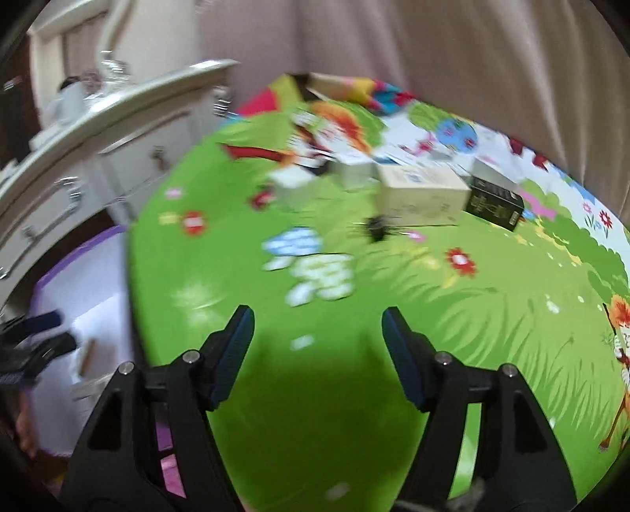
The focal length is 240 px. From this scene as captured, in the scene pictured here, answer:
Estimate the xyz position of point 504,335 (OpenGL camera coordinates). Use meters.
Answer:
(0.157, -0.076, -0.149)

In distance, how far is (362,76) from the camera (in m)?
0.47

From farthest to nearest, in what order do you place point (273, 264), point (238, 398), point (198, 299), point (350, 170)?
point (350, 170)
point (273, 264)
point (198, 299)
point (238, 398)

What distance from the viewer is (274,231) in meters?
0.25

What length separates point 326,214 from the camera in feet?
0.89

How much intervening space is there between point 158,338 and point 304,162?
0.942 ft

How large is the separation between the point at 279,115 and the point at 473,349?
0.37 m

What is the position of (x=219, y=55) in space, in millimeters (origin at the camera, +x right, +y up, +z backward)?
(-317, 613, -552)

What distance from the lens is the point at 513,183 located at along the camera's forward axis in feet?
0.92

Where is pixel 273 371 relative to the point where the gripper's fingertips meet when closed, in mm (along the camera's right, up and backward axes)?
(-32, -49, -19)

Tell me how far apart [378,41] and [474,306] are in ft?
1.88

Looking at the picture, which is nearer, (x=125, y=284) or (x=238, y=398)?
(x=238, y=398)

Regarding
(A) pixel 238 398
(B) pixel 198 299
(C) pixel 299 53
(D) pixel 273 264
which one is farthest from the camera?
(C) pixel 299 53

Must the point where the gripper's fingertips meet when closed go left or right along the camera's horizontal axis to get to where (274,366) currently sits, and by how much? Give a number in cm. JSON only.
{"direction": "left", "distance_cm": 3.1}

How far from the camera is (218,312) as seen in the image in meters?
0.18

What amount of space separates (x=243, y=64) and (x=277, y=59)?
9.8cm

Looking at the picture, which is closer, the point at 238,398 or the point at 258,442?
the point at 258,442

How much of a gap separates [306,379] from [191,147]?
1.675 ft

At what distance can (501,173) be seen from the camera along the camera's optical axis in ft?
0.96

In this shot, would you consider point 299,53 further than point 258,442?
Yes

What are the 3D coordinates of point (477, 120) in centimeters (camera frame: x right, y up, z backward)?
(34.1, 26.9, -38.4)

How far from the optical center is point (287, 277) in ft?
0.68

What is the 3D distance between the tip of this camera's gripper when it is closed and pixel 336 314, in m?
0.06

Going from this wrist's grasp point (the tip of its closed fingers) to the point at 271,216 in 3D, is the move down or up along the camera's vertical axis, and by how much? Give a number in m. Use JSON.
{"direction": "up", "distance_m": 0.070}

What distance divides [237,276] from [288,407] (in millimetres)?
123

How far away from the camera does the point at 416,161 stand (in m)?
0.34

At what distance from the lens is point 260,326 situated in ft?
0.57
